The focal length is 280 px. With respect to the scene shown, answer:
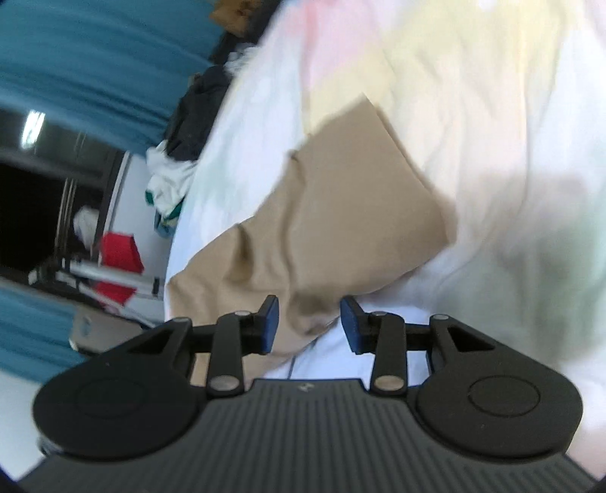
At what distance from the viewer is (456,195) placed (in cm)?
16.7

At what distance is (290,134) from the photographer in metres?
0.323

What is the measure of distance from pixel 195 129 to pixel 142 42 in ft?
2.480

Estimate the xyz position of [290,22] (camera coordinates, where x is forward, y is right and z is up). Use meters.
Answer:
(0.431, -0.034, 0.423)

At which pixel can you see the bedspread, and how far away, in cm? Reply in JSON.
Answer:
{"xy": [492, 152], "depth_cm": 14.9}

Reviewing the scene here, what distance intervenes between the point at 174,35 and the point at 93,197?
3.753ft

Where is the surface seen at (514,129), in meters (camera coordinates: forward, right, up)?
(0.137, 0.136, 0.072)

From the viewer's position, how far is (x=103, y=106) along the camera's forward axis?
40.36 inches

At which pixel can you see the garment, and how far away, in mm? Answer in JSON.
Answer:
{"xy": [303, 235], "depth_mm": 193}

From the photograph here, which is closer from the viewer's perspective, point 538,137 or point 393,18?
point 538,137

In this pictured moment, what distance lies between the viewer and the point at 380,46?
24.4 cm

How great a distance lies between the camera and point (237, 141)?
431 mm

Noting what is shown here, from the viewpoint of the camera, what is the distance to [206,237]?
0.429 metres

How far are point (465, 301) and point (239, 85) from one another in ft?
1.786

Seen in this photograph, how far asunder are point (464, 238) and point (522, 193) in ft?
0.159

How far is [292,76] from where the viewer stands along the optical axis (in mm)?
360

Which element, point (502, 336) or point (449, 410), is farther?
point (502, 336)

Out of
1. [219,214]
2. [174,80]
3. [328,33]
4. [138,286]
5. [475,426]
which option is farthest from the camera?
[174,80]

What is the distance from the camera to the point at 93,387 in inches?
1.85
